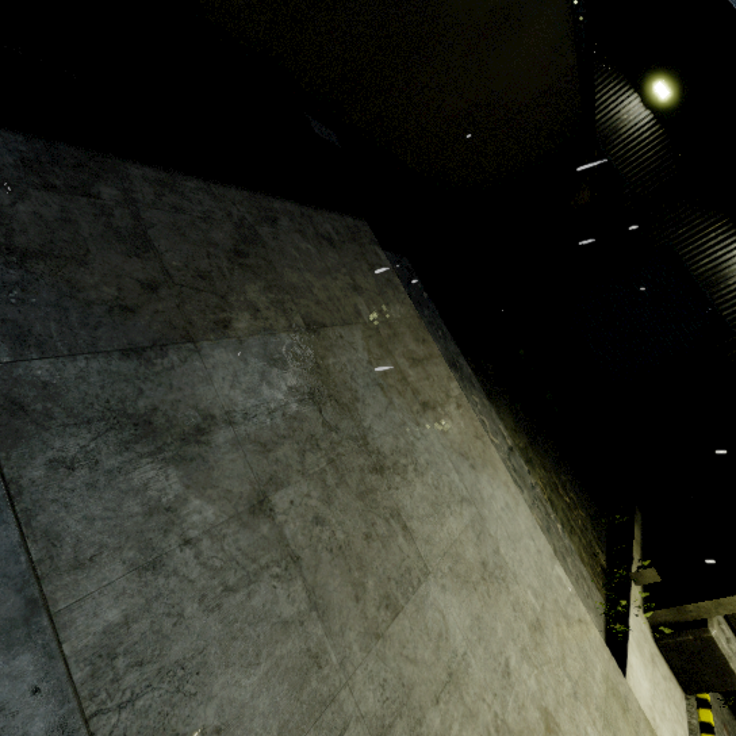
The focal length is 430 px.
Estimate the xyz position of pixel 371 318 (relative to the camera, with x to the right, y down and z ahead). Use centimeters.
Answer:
(5, -62, 529)

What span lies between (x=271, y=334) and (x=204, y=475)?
4.72 ft

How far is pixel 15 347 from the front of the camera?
7.97 ft

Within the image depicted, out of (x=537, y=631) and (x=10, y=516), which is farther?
(x=537, y=631)

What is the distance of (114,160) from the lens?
354 centimetres

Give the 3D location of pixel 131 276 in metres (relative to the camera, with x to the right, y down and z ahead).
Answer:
(-1.68, -0.66, 3.15)

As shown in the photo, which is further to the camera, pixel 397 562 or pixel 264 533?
pixel 397 562

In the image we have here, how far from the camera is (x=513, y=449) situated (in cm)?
806

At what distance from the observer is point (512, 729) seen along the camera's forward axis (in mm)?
3730

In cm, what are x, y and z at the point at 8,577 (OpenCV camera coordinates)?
(-153, 89, 199)

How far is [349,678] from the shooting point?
2.92m

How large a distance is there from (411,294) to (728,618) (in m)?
7.97

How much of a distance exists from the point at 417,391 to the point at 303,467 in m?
2.16

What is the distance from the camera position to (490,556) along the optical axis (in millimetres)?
4694

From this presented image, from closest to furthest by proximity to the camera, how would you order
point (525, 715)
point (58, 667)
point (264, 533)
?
point (58, 667)
point (264, 533)
point (525, 715)

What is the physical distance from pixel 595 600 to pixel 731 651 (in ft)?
6.73

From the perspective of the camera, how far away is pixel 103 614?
218 cm

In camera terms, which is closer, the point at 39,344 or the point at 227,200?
the point at 39,344

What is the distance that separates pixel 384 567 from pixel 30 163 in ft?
12.8

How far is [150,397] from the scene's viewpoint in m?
2.84

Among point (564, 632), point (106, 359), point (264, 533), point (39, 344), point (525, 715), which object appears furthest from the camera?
point (564, 632)

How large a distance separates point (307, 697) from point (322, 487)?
1.28 m

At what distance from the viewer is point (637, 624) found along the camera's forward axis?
23.8 ft
